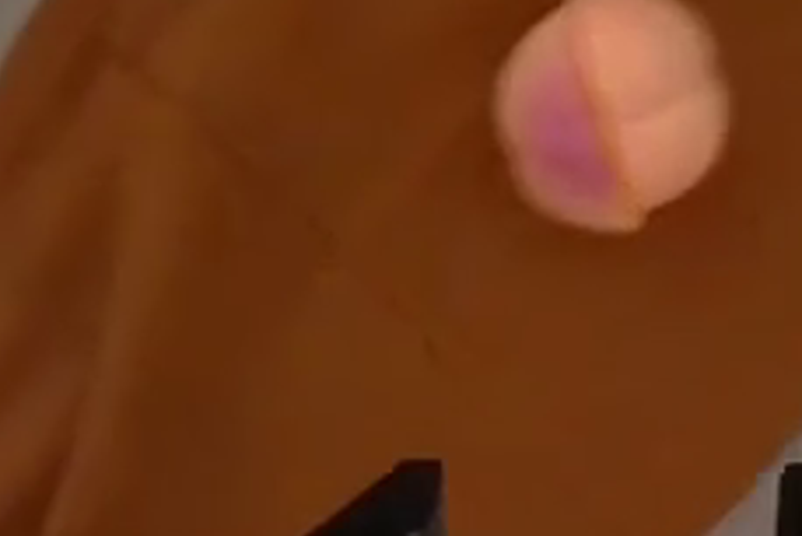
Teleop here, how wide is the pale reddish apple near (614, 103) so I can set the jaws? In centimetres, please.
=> Around 5.7 cm across.
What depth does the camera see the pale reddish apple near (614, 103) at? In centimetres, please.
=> That's 24.3 cm.
